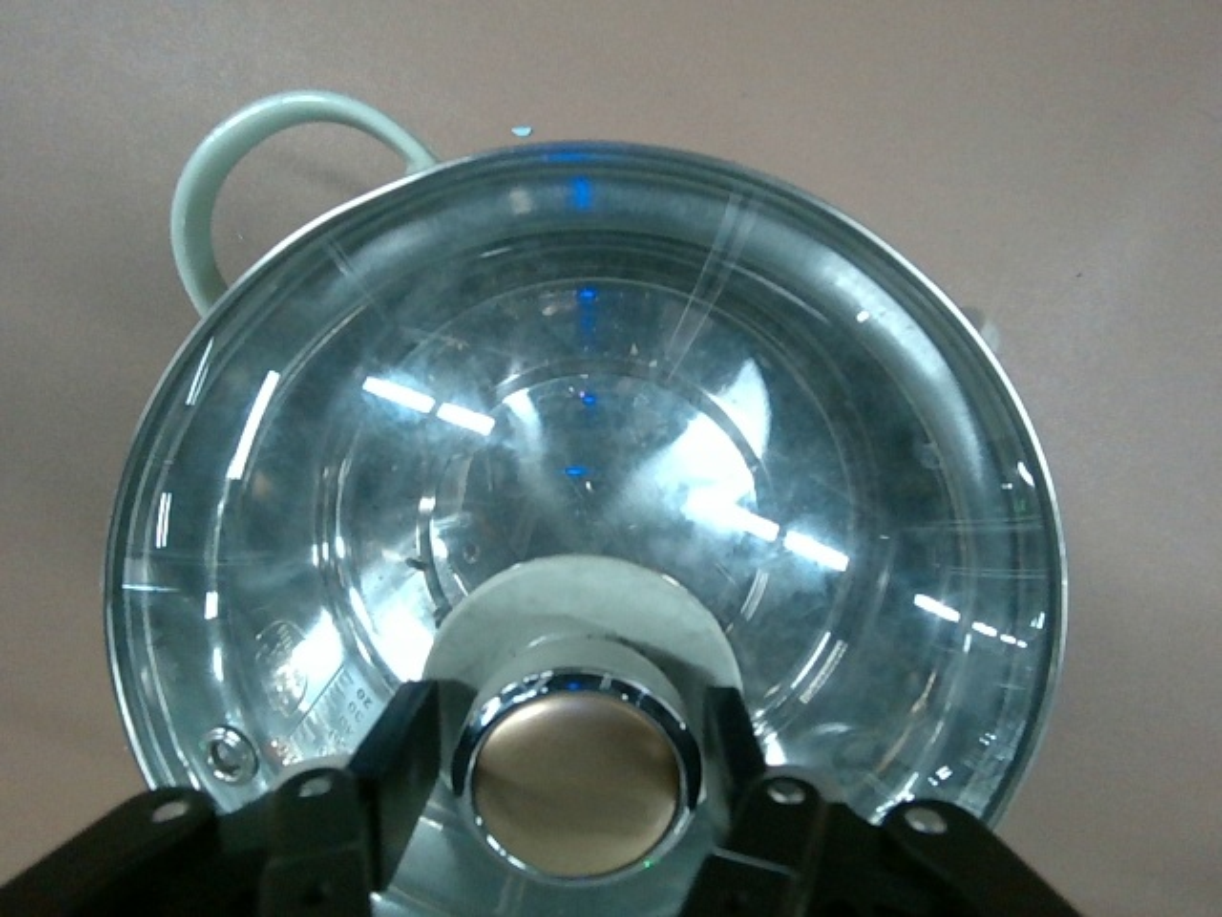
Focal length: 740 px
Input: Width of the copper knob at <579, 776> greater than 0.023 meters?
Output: yes
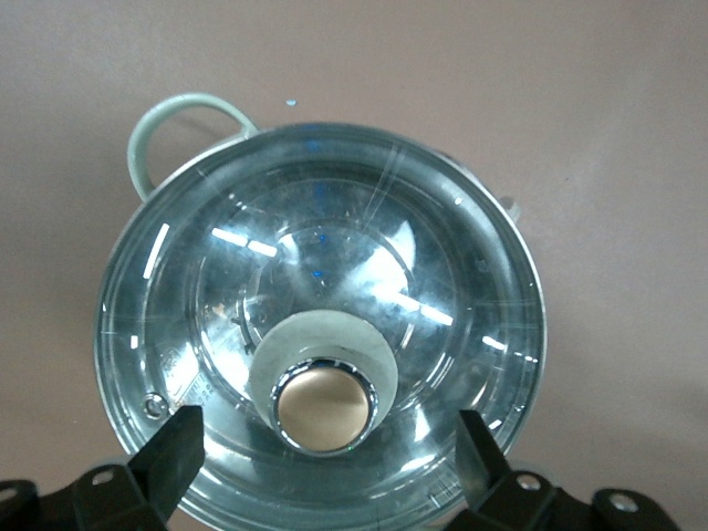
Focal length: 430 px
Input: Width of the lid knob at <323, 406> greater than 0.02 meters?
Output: yes
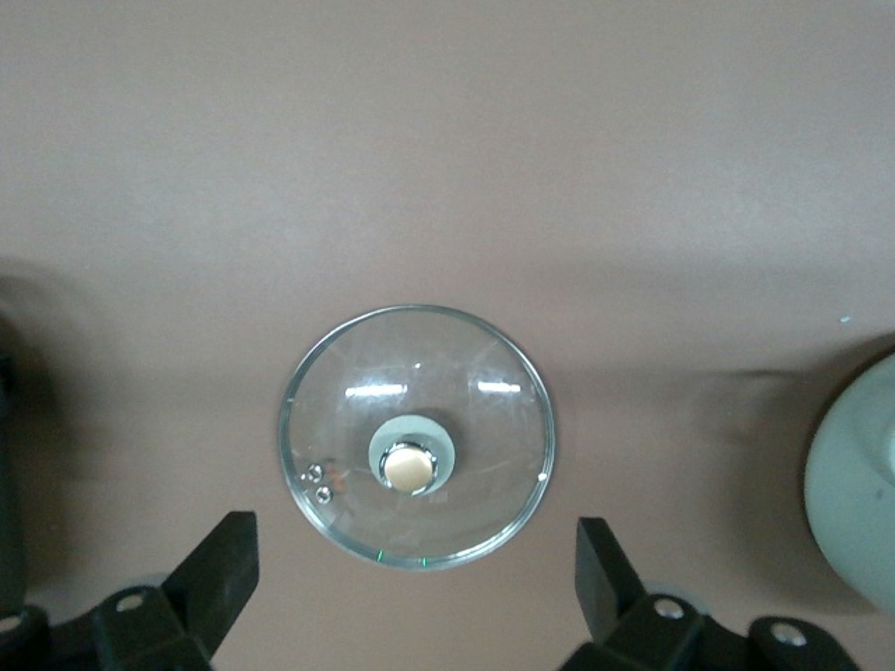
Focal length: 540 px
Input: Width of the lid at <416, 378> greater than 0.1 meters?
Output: yes
